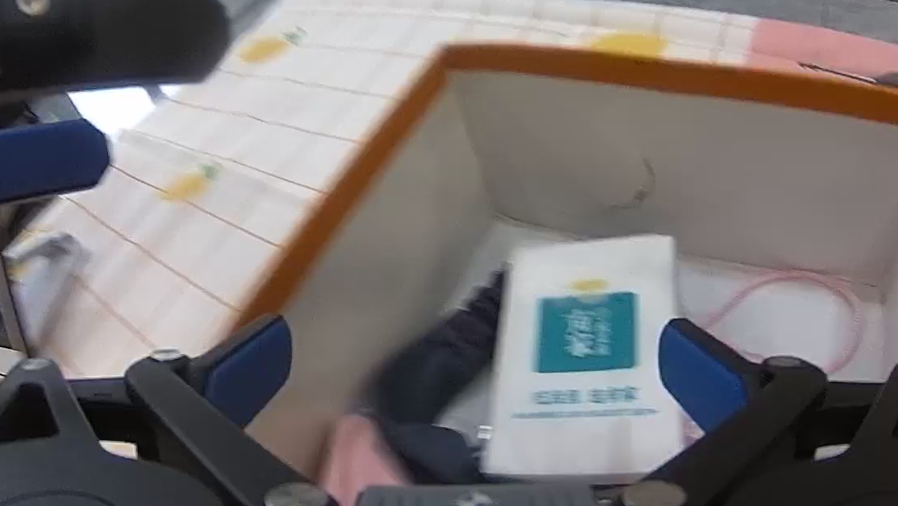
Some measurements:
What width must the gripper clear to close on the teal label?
Around 3.5 centimetres
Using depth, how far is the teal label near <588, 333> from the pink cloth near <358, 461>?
Around 9.6 centimetres
